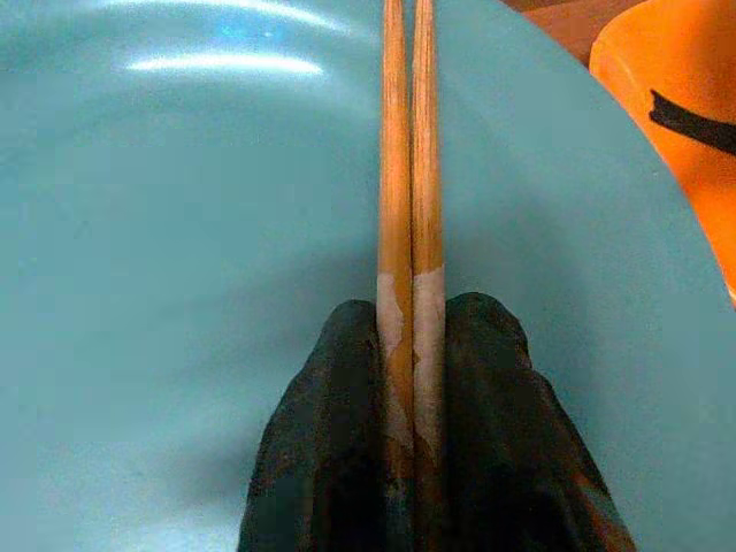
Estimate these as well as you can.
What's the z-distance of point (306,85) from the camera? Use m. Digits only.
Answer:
0.128
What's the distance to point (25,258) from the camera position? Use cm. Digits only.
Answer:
10.7
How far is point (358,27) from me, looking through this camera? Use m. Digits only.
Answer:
0.124
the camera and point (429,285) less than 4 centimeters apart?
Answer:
no
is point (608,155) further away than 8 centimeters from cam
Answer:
yes
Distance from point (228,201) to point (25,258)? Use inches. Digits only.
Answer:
1.9
